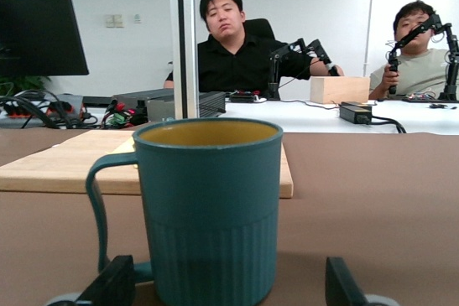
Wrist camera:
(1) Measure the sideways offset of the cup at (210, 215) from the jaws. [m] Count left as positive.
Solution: 0.009
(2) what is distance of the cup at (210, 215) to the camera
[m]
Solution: 0.155
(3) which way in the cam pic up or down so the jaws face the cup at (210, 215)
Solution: up
